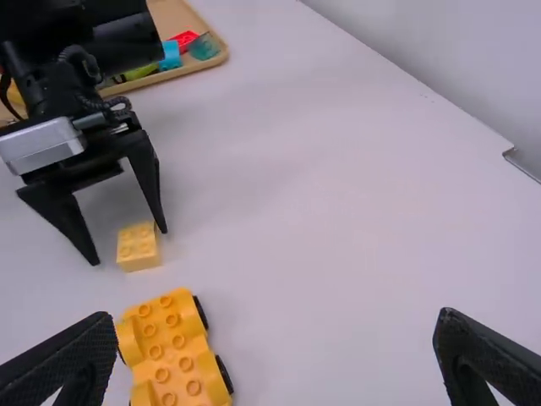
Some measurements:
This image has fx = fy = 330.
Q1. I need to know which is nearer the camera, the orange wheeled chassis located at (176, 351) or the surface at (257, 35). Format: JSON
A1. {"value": "orange wheeled chassis located at (176, 351)"}

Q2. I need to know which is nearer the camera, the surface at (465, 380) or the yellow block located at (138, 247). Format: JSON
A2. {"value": "surface at (465, 380)"}

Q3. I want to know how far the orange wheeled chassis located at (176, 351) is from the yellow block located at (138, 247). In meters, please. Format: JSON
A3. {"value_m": 0.094}

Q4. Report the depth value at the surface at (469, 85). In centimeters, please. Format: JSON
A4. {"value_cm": 42.6}

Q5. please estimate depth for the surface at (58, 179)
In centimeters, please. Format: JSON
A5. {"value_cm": 25.5}

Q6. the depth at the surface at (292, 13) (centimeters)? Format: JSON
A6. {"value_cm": 59.1}

